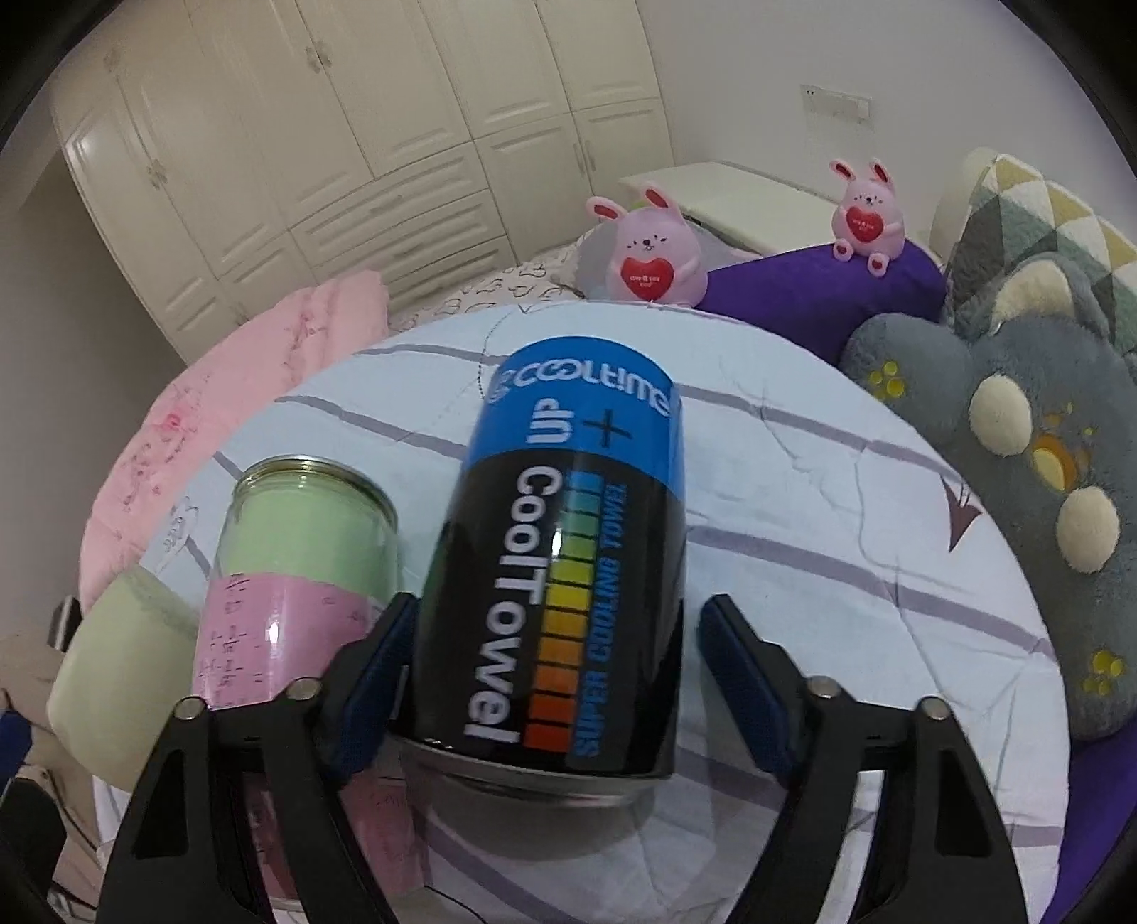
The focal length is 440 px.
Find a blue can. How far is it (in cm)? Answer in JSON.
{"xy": [542, 684], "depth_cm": 6.9}
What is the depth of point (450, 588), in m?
0.084
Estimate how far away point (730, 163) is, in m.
1.101
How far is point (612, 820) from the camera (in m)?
0.092
